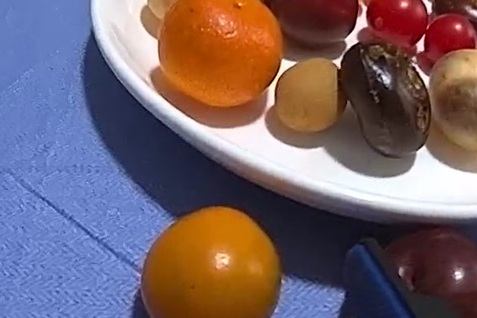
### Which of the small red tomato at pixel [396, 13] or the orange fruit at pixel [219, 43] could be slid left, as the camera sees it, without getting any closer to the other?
the orange fruit

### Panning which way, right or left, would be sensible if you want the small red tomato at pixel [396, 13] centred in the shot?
right

